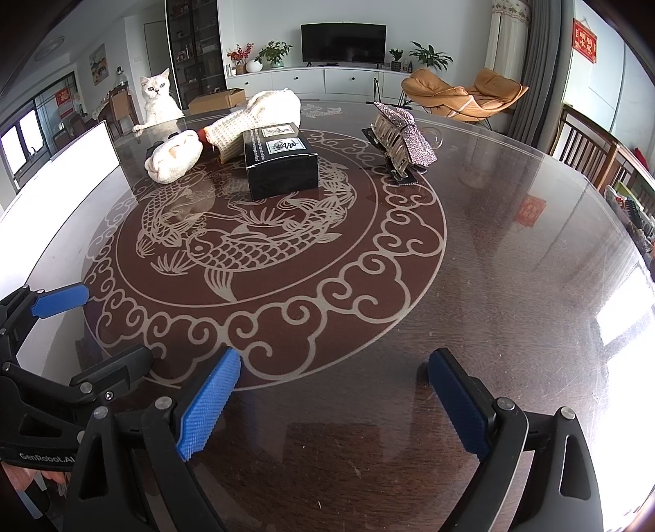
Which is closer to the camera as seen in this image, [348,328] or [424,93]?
[348,328]

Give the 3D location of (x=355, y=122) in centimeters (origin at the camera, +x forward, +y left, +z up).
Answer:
(28.8, -3.3, 21.4)

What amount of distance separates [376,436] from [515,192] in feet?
0.84

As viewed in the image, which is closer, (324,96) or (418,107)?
(418,107)

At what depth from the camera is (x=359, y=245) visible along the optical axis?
0.481 ft

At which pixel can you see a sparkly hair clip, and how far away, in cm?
[403, 139], 16.6 cm

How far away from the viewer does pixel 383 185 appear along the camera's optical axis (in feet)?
0.62

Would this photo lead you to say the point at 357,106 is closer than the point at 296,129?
No

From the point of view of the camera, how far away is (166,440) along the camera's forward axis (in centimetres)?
4.7

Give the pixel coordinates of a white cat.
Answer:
(156, 98)

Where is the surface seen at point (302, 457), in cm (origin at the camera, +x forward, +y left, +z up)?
(8.0, 1.1, -6.8)

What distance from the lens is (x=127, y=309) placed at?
0.12 m

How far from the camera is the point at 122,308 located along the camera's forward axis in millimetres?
118

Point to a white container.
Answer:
(57,205)

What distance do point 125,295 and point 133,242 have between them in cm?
5.6

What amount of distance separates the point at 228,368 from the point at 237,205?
0.417 ft

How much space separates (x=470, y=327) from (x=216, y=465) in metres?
0.14

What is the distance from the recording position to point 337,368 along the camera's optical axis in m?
0.10

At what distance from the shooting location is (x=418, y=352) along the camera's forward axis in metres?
0.11

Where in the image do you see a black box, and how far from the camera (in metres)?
(283, 164), 0.162 metres

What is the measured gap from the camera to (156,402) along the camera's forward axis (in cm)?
6.1
